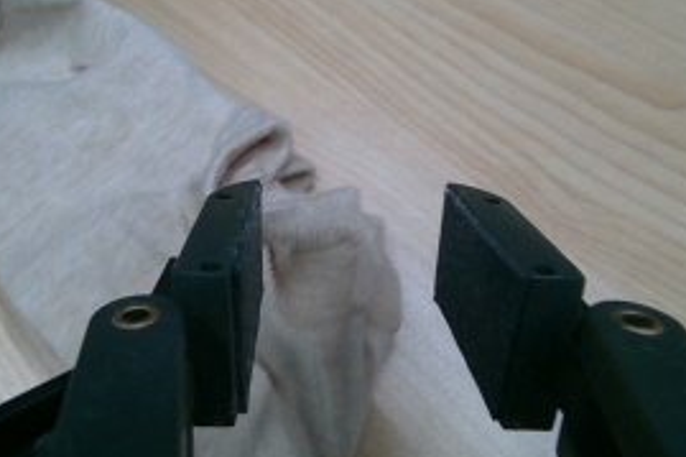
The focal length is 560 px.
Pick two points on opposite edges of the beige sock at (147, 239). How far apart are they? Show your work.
Real span ≈ 7.7 cm
Edges: (49, 341), (267, 115)
Span in the image = √((267 - 49)² + (341 - 115)²) = 314 px
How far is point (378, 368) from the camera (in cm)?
13.4
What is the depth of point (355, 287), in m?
0.11
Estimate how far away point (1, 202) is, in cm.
15.5
